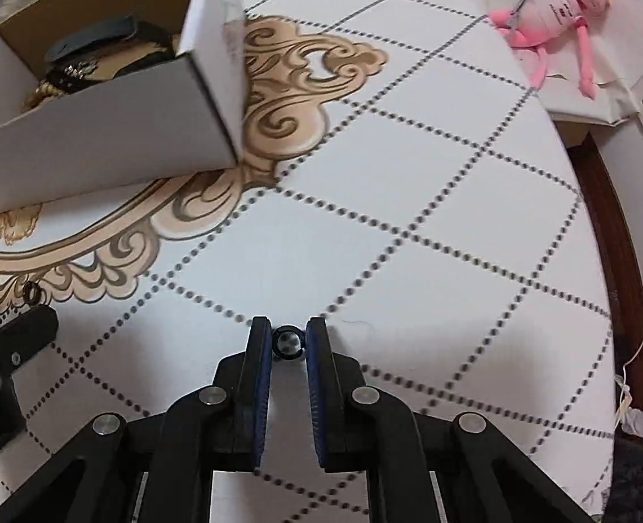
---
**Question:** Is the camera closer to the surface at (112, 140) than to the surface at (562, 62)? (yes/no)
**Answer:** Yes.

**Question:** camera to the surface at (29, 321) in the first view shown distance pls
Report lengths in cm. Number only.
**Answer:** 11.1

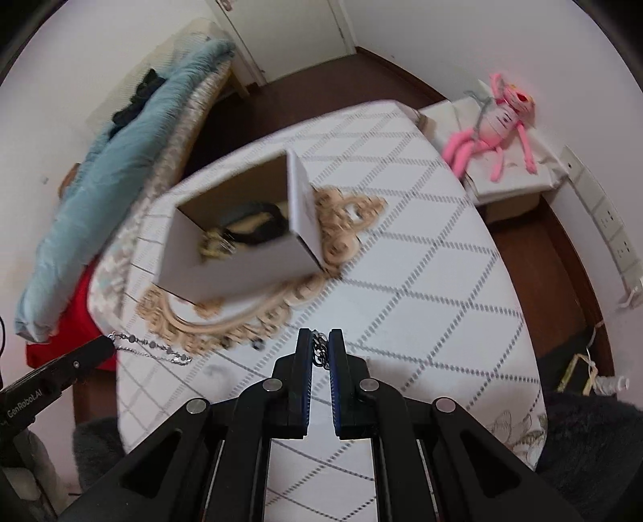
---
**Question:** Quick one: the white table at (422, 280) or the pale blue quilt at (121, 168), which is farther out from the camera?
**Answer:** pale blue quilt

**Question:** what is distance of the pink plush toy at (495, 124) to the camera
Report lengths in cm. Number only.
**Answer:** 46.9

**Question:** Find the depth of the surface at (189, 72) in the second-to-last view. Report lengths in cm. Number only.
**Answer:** 9.1

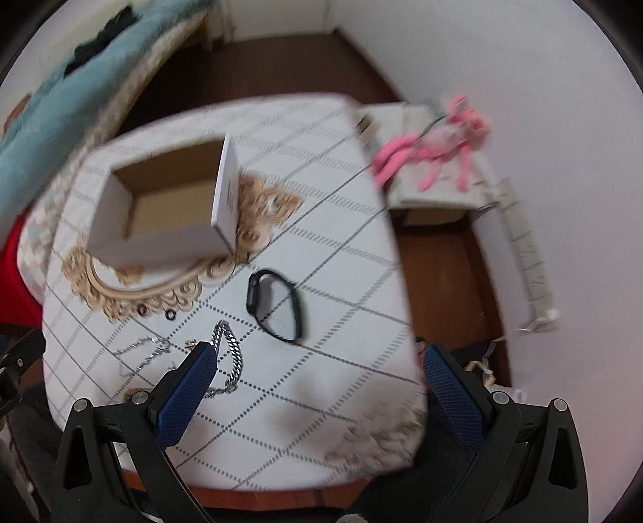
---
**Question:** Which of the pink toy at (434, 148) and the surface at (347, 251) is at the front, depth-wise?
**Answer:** surface at (347, 251)

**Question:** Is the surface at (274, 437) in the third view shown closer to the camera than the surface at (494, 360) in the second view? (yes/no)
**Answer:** No.

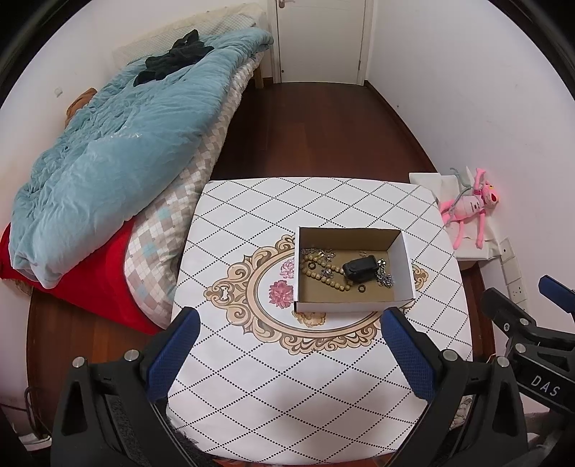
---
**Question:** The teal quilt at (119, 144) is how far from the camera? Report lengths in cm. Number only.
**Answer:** 34.2

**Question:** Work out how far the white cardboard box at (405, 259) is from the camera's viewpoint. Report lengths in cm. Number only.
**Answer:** 31.4

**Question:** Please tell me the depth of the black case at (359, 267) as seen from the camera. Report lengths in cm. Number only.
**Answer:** 32.1

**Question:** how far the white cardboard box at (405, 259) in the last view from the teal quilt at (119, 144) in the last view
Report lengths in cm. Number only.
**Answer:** 61.1

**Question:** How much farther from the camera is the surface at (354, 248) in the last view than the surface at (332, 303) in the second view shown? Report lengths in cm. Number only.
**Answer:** 15.2

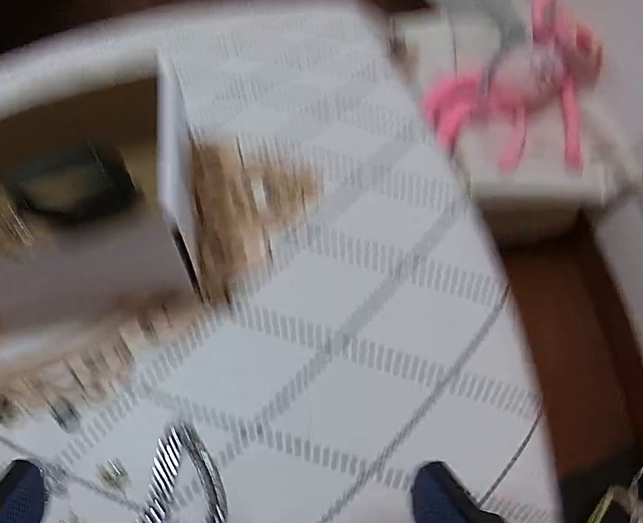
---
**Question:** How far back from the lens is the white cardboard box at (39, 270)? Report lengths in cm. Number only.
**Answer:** 18.6

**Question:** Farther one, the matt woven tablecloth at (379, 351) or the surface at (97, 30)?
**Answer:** surface at (97, 30)

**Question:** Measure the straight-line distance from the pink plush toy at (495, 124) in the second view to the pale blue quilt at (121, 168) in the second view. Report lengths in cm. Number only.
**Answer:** 100.0

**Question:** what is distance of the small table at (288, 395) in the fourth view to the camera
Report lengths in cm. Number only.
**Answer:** 27.9

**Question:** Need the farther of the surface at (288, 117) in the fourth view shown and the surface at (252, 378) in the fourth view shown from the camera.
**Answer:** surface at (288, 117) in the fourth view shown

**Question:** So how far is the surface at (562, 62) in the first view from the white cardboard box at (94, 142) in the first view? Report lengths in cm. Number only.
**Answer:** 76.4

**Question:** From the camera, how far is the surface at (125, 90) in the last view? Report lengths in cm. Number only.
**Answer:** 24.3

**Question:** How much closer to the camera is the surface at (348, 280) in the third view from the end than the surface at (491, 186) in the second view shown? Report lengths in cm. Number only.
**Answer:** 21.3

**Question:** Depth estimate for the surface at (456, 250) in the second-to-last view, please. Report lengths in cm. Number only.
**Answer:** 64.6

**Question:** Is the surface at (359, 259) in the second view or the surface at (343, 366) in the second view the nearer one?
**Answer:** surface at (343, 366) in the second view

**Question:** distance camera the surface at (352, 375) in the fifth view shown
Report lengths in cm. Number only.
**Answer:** 23.0

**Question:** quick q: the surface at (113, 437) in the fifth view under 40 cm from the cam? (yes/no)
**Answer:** Yes.

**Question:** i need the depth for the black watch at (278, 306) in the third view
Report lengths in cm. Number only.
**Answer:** 24.9

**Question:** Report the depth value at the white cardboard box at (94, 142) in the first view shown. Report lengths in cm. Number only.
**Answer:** 11.4

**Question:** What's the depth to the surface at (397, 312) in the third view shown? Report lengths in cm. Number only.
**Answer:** 25.3

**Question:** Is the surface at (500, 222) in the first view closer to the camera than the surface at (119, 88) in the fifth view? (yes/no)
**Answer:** Yes.

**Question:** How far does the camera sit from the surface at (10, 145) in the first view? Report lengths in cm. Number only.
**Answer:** 9.7

